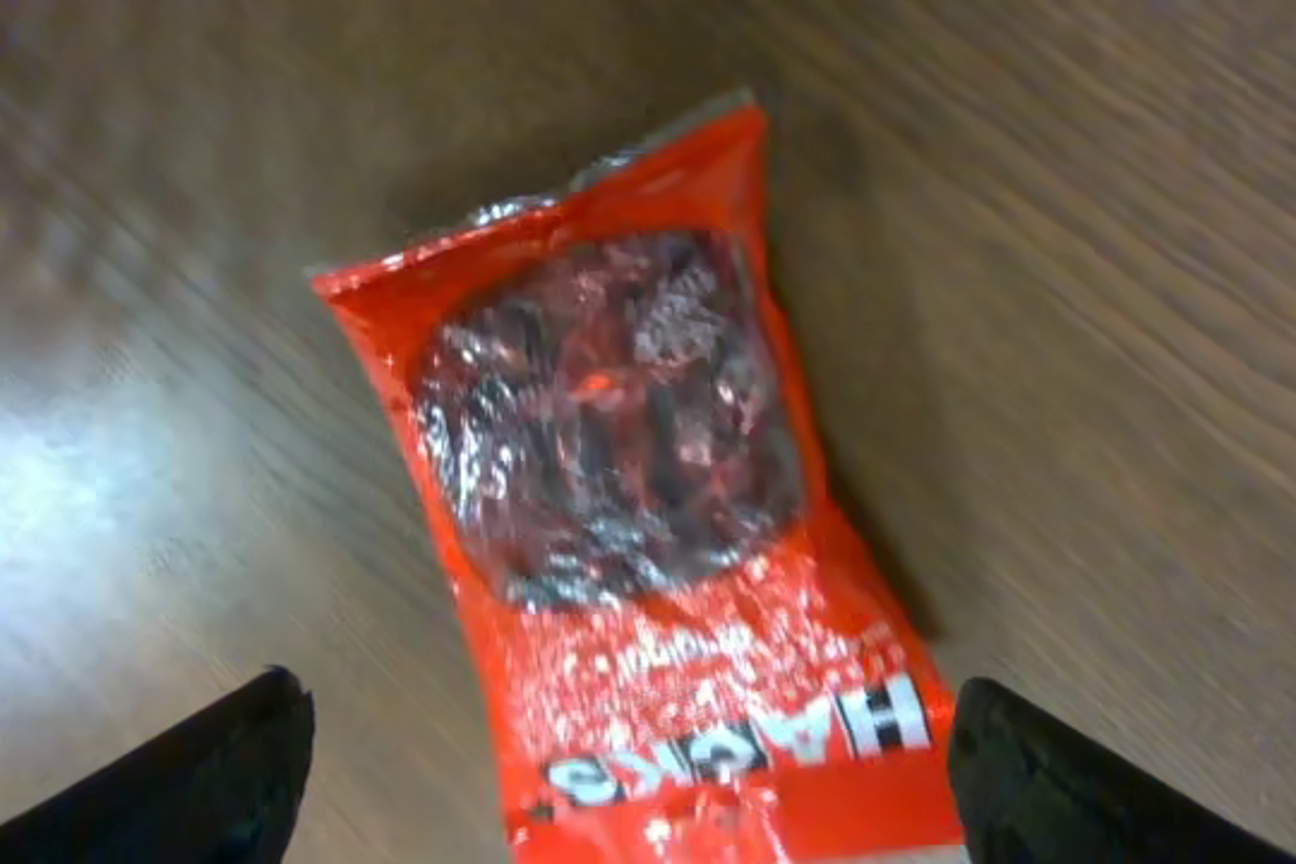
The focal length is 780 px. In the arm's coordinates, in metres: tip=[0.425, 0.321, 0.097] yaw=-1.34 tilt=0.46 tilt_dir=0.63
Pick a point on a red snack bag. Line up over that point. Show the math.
Red snack bag: at (721, 706)
Where the gripper would land: (693, 588)
Error right in the picture ≈ 0.006 m
Error up in the picture ≈ -0.028 m
Picture right, in the arm's axes = (cos(yaw), sin(yaw)) = (cos(-1.34), sin(-1.34)) = (0.229, -0.973)
Picture up, in the arm's axes = (-sin(yaw), cos(yaw)) = (0.973, 0.229)
Move = error right × picture right + error up × picture up = 0.006 × (0.229, -0.973) + (-0.028) × (0.973, 0.229) = (-0.026, -0.012) m
Target = tip + move = (0.425, 0.321) + (-0.026, -0.012) = (0.399, 0.309) m
Length of the move = √((-0.026)² + (-0.012)²) = 0.029 m
Already lined up (within 0.02 m)? 0.029 ≥ 0.02, so no
